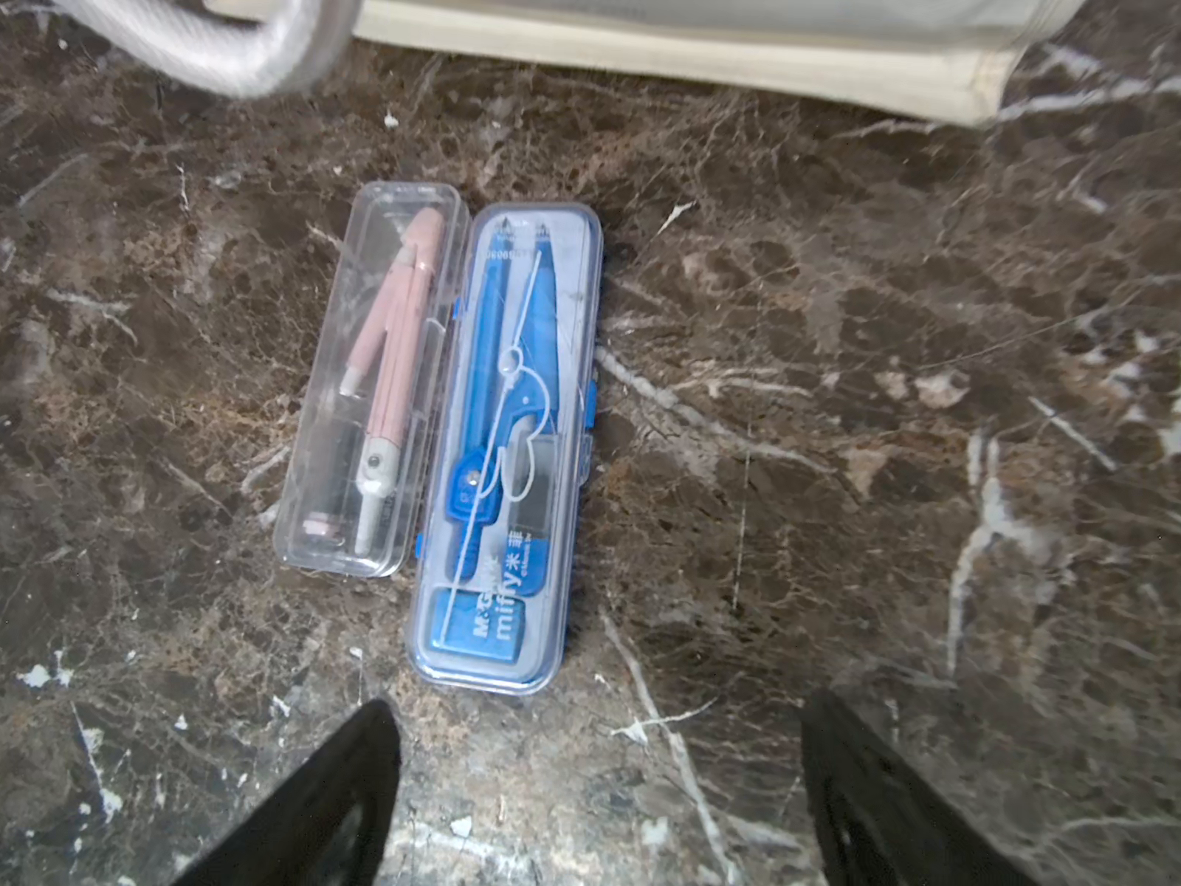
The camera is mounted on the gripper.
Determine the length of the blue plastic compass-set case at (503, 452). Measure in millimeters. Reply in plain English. Approximately 157 millimeters.
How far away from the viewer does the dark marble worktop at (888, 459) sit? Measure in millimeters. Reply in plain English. Close to 163 millimeters.
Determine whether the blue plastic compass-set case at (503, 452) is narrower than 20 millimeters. no
